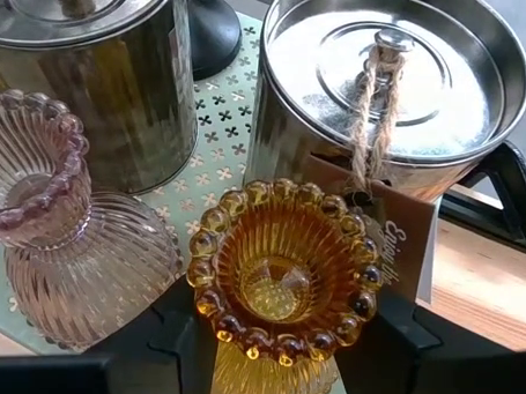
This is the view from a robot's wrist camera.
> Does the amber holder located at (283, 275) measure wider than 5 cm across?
no
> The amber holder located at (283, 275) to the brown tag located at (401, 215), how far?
approx. 3.9 cm
